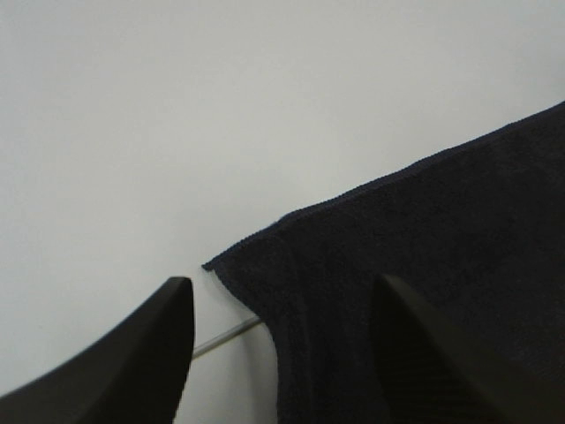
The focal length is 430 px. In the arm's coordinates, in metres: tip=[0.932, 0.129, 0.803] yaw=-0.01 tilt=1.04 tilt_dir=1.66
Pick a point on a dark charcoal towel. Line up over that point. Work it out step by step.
Dark charcoal towel: pixel (465, 224)
Going straight down, the gripper lands at: (302, 379)
Error right in the picture ≈ 0.080 m
Error up in the picture ≈ 0.070 m
Picture right, in the arm's axes = (cos(yaw), sin(yaw)) = (cos(-0.01), sin(-0.01)) = (1.000, -0.010)
Picture up, in the arm's axes = (-sin(yaw), cos(yaw)) = (0.010, 1.000)
Move = error right × picture right + error up × picture up = 0.080 × (1.000, -0.010) + 0.070 × (0.010, 1.000) = (0.081, 0.069) m
New position = tip + move = (0.932, 0.129) + (0.081, 0.069) = (1.013, 0.198) m
Distance to move = √(0.081² + 0.069²) = 0.106 m
Lined up to begin with (within 0.02 m)? 0.106 ≥ 0.02, so no
